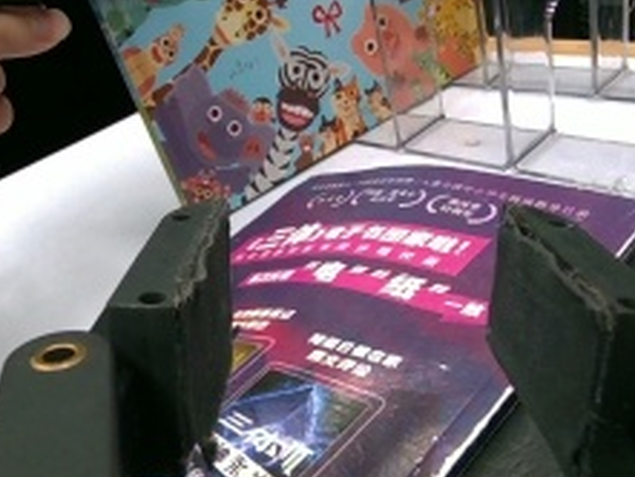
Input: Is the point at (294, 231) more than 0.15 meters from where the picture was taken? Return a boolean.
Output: True
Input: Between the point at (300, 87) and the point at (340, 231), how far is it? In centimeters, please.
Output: 16.7 centimeters.
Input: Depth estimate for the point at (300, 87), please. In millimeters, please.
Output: 396 millimeters.
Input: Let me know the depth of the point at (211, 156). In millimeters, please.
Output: 372 millimeters.
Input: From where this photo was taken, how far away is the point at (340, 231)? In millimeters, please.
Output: 260 millimeters.
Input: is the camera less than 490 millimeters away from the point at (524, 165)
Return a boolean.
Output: True
